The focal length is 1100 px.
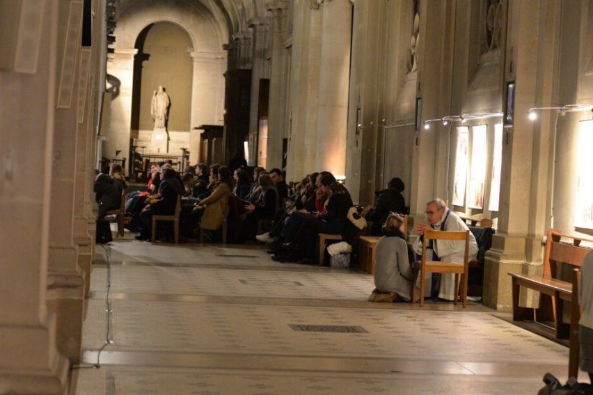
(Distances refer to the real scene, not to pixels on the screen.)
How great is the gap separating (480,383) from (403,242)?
4.67 meters

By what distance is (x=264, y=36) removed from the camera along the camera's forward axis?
39650 millimetres

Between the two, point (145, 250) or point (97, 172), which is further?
point (97, 172)

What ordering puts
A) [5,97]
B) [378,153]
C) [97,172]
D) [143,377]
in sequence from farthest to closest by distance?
[97,172]
[378,153]
[143,377]
[5,97]

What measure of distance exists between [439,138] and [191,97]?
37.6 m

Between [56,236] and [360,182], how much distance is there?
13207 millimetres

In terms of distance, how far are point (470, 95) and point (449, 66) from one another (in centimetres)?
94

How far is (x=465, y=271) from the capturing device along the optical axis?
12909mm

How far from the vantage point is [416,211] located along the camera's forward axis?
17.0 m

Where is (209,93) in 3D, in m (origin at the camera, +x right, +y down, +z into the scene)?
(-4.18, -5.03, 53.29)

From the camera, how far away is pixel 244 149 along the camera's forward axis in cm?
3945

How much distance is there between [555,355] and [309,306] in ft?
11.0

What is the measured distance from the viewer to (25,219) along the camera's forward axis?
5.10m

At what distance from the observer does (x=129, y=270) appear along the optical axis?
1528 centimetres

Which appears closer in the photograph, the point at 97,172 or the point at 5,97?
the point at 5,97

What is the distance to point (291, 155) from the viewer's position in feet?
96.3

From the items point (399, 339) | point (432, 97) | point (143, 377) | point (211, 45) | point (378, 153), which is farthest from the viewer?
point (211, 45)

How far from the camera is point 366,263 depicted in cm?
1699

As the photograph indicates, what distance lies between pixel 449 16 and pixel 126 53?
3639 centimetres

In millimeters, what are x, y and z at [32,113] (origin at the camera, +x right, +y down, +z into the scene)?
(-1215, -386, 5107)

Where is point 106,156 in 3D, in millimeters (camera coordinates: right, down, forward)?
(-8919, -1943, 51904)

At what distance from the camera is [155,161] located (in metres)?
50.5

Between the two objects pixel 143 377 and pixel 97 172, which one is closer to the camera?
pixel 143 377
